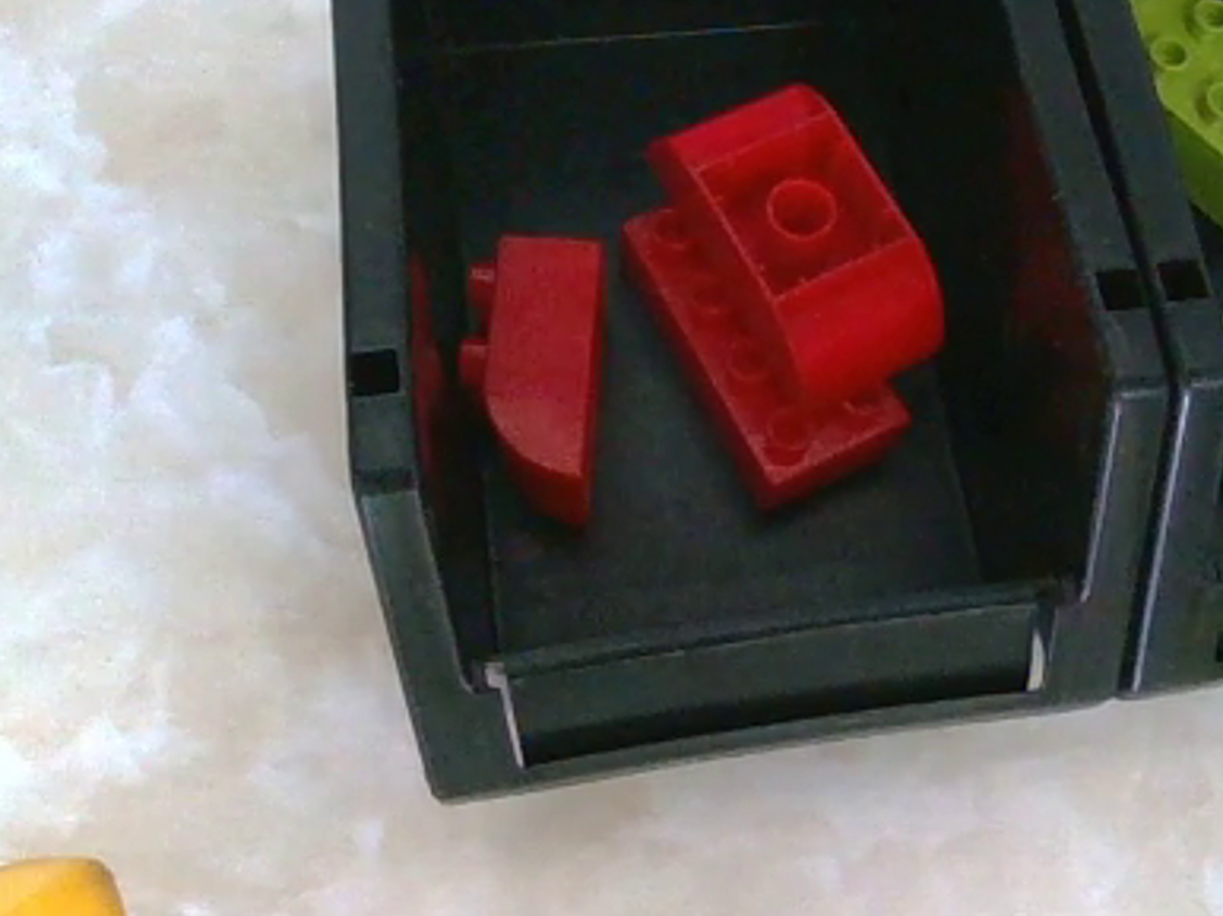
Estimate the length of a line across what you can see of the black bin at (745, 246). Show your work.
Actual size ≈ 11.9 cm
Opposite edges: (345, 264), (1127, 230)
Apparent size = √((1127 - 345)² + (264 - 230)²) = 783 px
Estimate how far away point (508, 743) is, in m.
0.201
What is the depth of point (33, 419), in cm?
25.1
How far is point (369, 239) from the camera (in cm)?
18.4
